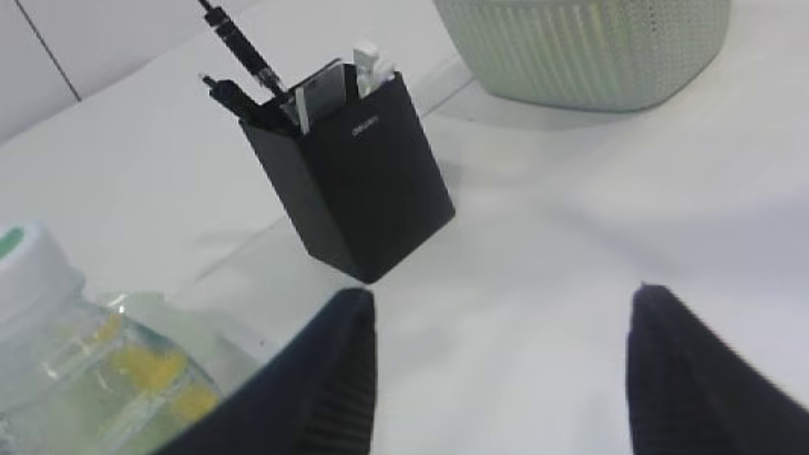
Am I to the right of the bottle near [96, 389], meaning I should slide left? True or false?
True.
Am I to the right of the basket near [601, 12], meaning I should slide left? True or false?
False.
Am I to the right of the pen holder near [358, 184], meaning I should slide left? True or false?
True.
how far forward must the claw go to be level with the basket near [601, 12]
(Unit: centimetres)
36.5 cm.
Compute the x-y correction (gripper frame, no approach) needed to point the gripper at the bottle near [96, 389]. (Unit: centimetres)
10.5 cm to the left and 5.8 cm down.
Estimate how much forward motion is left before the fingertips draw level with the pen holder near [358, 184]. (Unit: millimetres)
284 mm.
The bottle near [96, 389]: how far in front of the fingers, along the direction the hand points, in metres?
0.059 m.
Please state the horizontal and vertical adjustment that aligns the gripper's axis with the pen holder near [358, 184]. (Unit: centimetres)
7.6 cm to the left and 10.0 cm down.
